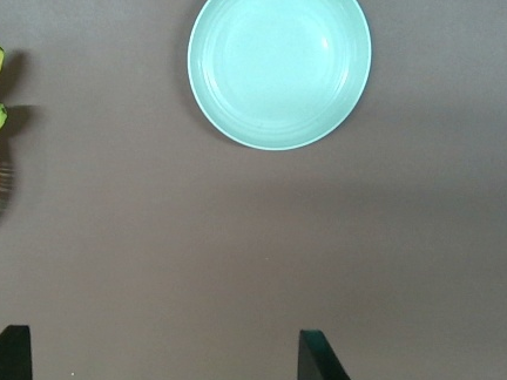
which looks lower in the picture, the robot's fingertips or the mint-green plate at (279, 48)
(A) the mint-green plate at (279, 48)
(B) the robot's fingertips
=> B
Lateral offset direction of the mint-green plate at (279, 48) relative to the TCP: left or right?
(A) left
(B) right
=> B
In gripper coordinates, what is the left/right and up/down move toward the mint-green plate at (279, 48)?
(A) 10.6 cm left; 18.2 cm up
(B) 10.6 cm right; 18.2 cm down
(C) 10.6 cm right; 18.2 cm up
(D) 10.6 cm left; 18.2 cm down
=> C
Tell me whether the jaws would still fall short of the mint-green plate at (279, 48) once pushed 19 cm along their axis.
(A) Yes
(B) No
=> A
